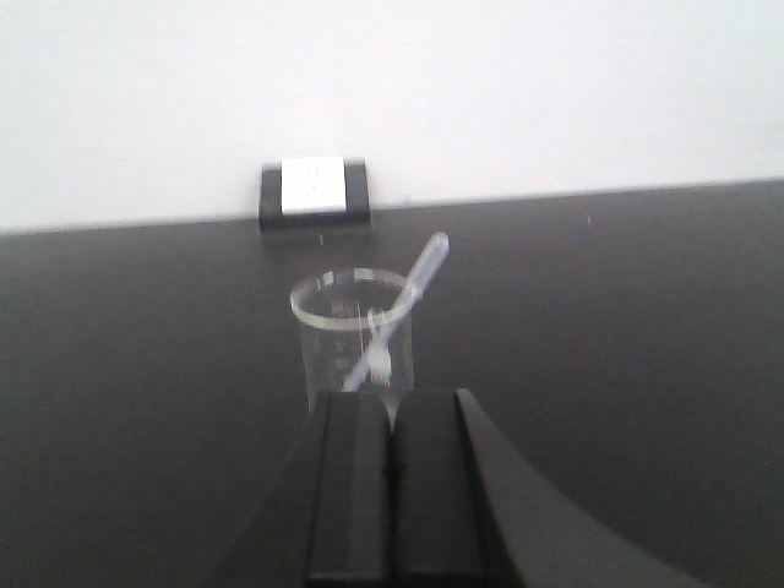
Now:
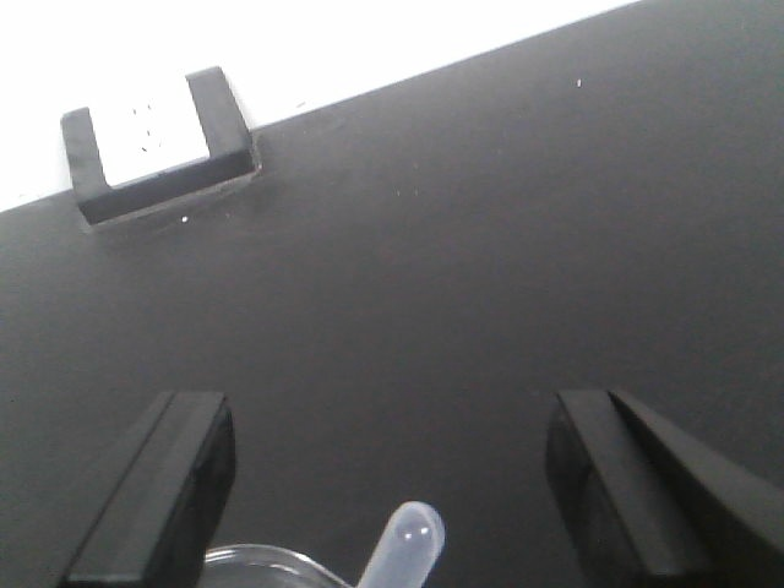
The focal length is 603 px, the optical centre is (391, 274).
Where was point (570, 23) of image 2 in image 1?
[596, 193]
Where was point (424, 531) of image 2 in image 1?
[438, 250]
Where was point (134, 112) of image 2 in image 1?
[308, 172]
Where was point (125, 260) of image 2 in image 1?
[281, 250]
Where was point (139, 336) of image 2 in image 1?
[286, 280]
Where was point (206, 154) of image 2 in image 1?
[343, 207]
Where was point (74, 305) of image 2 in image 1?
[248, 263]
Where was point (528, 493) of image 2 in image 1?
[483, 358]
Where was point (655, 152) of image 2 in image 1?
[616, 257]
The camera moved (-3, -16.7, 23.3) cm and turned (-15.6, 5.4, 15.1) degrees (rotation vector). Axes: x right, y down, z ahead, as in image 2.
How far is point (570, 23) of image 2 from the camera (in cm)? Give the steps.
Same point in image 1: (596, 193)
Lens distortion: small
Without the rotation = (596, 193) rotated by (15.6, -5.4, -15.1) degrees = (498, -27)
Parallax in x = 498 − 570 = -72 px
Pixels from centre = 498 − 391 = 107 px
Depth = (focal length × move right − pixels from centre × move ahead) / parallax = (603 × (-3) − 107 × 23.3) / (-72) = (-1809 − 2493.1) / (-72) = -4302.1 / (-72) = 59.8 cm
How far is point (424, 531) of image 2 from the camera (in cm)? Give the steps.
Same point in image 1: (438, 250)
Lens distortion: small
Without the rotation = (438, 250) rotated by (15.6, -5.4, -15.1) degrees = (352, 77)
Parallax in y = 77 − 531 = -454 px
Pixels from centre = 77 − 274 = -197 px
Depth = (focal length × move down − pixels from centre × move ahead) / parallax = (603 × (-16.7) − (-197) × 23.3) / (-454) = (-10070.1 − (-4590.1)) / (-454) = -5480 / (-454) = 12.1 cm
